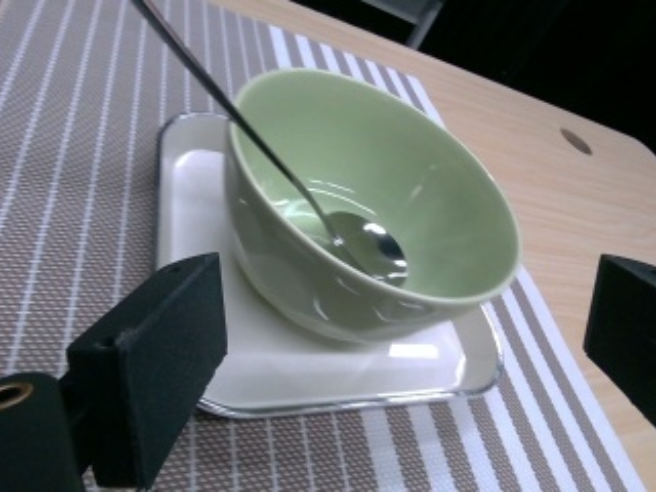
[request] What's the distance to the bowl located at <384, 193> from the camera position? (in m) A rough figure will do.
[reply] I'd estimate 0.23 m.
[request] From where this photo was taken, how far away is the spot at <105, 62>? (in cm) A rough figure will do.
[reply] 25 cm or so.
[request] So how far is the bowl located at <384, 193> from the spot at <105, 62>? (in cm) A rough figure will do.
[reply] The distance is about 17 cm.
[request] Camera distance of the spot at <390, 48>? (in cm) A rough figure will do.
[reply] That's 46 cm.
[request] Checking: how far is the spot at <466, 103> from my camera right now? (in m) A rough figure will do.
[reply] It's 0.44 m away.
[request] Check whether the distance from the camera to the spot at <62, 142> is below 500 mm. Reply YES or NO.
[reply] YES
